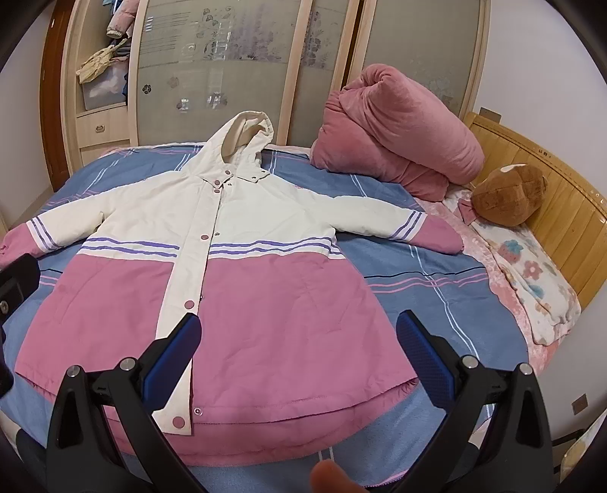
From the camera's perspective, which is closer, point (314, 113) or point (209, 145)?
point (209, 145)

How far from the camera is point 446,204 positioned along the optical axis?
85.6cm

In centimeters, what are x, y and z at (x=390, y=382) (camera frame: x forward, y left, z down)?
(22.9, -11.2, 16.3)

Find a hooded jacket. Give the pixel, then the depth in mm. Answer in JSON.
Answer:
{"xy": [266, 288], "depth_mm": 337}

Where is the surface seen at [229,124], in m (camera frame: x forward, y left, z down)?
(0.615, 0.208, -0.379)

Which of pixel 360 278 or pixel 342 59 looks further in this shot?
pixel 342 59

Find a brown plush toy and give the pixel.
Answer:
(509,193)

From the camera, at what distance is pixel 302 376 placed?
0.241 m

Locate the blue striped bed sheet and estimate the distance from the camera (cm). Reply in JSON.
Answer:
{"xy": [436, 272], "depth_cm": 46.7}

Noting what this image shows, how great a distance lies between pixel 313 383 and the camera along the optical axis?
234 millimetres

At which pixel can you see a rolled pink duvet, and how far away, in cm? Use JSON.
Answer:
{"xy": [399, 132], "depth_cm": 62.6}

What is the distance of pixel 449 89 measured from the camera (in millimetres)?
899

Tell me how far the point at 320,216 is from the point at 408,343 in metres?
0.415

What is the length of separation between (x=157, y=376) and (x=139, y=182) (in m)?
0.598

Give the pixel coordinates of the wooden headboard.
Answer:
[562,212]

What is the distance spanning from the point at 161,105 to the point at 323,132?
78.2 centimetres

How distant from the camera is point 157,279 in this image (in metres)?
0.309

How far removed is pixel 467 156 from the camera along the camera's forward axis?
0.677 meters

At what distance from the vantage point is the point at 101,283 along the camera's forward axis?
0.263 m

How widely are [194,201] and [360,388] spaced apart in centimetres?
49.0

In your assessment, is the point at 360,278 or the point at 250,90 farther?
the point at 250,90

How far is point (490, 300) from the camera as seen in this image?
41.8cm
